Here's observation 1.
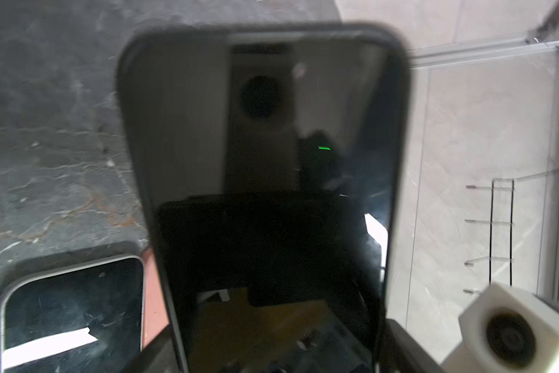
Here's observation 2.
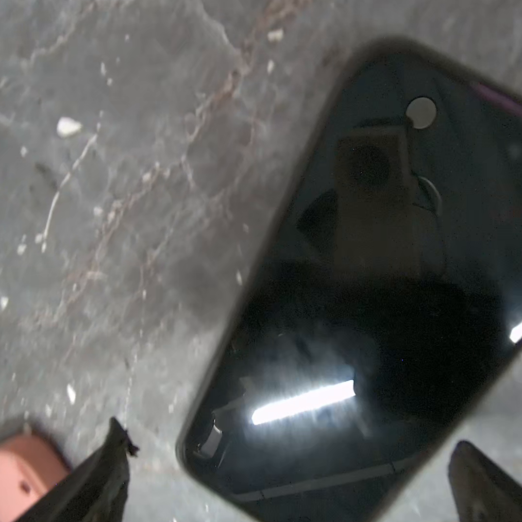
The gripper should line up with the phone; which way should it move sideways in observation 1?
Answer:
Left
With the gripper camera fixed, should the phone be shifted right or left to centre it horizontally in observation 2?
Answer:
Left
